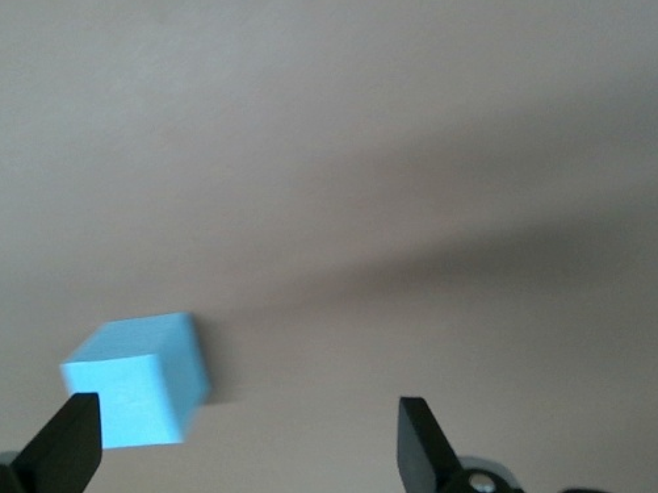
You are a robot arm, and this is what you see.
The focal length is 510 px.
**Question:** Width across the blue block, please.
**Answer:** 8.4 centimeters

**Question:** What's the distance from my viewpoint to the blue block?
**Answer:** 27.8 centimeters

